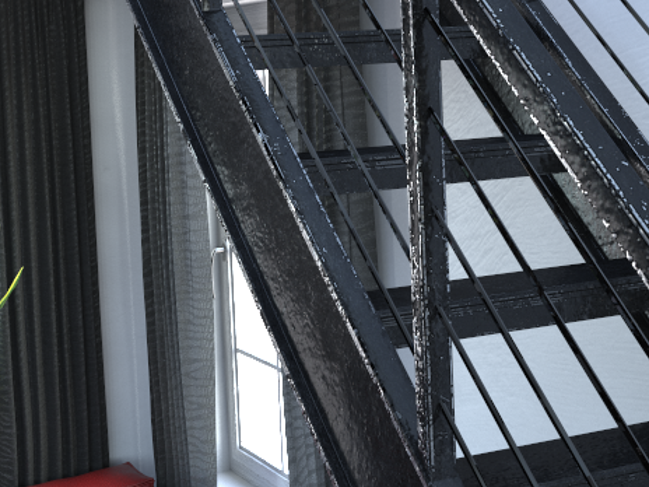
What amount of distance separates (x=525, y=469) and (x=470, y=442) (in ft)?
5.35

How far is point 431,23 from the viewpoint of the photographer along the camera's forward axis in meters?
1.28

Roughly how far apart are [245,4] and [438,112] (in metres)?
2.69

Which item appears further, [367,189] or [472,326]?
[367,189]

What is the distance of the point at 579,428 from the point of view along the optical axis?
98.9 inches

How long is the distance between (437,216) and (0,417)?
3258 mm

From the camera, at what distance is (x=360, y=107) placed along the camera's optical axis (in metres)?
2.99

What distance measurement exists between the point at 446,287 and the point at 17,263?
3051 millimetres

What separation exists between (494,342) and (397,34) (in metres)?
0.98

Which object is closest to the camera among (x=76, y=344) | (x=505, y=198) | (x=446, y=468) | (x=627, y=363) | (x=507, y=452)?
(x=446, y=468)

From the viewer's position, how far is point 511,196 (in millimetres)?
2612

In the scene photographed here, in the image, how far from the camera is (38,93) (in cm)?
415

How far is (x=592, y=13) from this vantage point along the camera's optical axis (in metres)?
2.33

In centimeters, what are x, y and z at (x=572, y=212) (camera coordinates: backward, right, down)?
(-200, 38, -5)

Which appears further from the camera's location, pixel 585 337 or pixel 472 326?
pixel 585 337

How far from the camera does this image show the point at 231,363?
14.0 feet

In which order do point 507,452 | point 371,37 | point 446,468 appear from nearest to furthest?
1. point 446,468
2. point 507,452
3. point 371,37

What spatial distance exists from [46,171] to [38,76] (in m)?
0.33

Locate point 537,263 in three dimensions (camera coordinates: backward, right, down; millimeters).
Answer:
(-2563, 422, 37)

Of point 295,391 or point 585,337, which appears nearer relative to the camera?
point 295,391

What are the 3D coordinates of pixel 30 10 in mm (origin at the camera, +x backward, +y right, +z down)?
(-4118, -1003, -794)

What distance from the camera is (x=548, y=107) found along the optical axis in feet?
3.66

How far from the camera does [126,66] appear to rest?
14.5 feet
